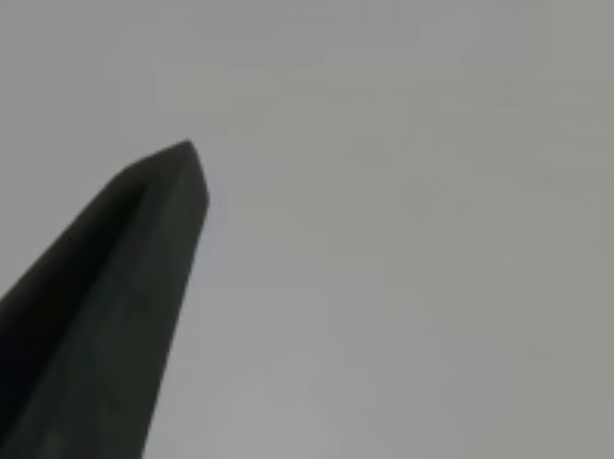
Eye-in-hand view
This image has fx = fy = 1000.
is the spot at pixel (x=396, y=53) more distant from the lens than the spot at pixel (x=606, y=241) yes
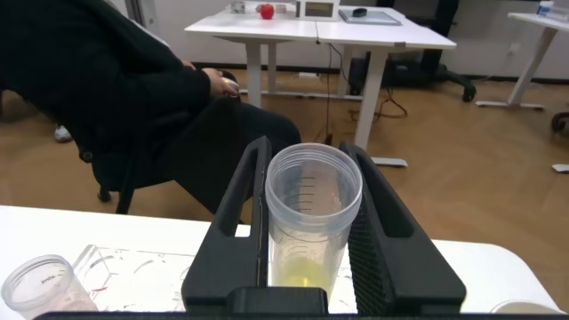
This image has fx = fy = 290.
is the spot at pixel (x=457, y=38) more distant from the lens than the spot at pixel (x=106, y=172) yes
